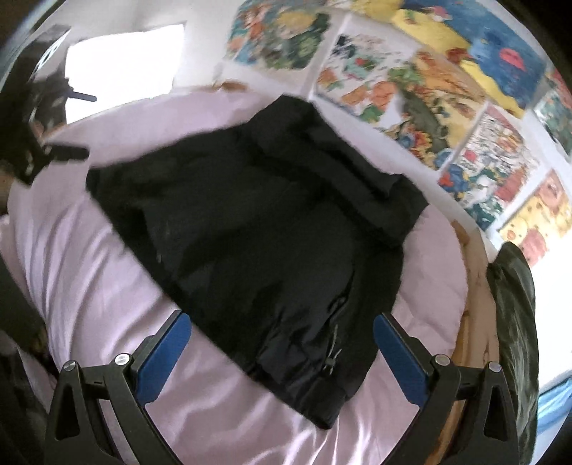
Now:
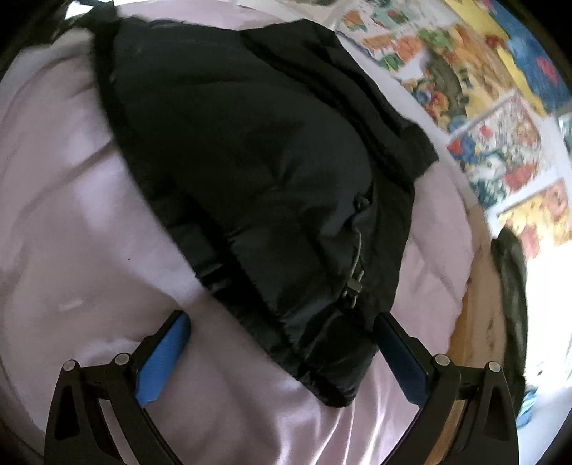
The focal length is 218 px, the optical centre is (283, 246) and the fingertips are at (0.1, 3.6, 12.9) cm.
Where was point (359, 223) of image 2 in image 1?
[336, 318]
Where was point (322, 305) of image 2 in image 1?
[309, 375]
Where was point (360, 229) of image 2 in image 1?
[337, 323]
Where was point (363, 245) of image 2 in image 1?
[339, 332]
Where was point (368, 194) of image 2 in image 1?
[347, 290]
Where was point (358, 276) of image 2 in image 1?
[334, 355]
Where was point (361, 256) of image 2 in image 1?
[339, 340]
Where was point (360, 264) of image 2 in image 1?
[338, 346]
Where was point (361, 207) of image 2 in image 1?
[337, 307]
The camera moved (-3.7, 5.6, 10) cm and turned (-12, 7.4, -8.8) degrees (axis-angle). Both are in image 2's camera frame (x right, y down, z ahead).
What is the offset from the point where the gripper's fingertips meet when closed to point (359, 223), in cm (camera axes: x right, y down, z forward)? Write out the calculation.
Same point in image 1: (336, 318)
Lens distortion: small
With the camera's turn undone = (336, 318) rotated by (12, -7.4, 8.8) degrees = (298, 274)
Disparity in x = 298 - 359 = -61 px
Pixels from centre = 298 - 283 = 15 px
Depth = (focal length × move right - pixels from centre × move ahead) / disparity = (218 × (-3.7) - 15 × 10) / (-61) = (-806.6 - 150) / (-61) = -956.6 / (-61) = 15.7 cm
Right of the camera ≈ 5.8 cm
Down from the camera ≈ -1.8 cm
Offset = (right, down, depth) - fingertips = (5.8, -1.8, 15.7) - (0.1, 3.6, 12.9) = (5.7, -5.4, 2.8) cm
Between the fingers? no
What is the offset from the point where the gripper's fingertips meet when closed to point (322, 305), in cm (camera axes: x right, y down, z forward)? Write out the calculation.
Same point in image 1: (309, 375)
Lens distortion: significant, but it mostly cancels in the depth
With the camera's turn undone = (309, 375) rotated by (12, -7.4, 8.8) degrees = (265, 320)
Disparity in x = 265 - 322 = -57 px
Pixels from centre = 265 - 283 = -18 px
Depth = (focal length × move right - pixels from centre × move ahead) / disparity = (218 × (-3.7) - (-18) × 10) / (-57) = (-806.6 - (-180)) / (-57) = -626.6 / (-57) = 11.0 cm
Right of the camera = (x - centre x) × depth / focal length = (322 - 283) × 11.0 / 218 = 2.0 cm
Down from the camera = (y - centre y) × depth / focal length = (305 - 246) × 11.0 / 218 = 3.0 cm
Offset = (right, down, depth) - fingertips = (2.0, 3.0, 11.0) - (0.1, 3.6, 12.9) = (1.9, -0.6, -1.9) cm
Between the fingers? maybe
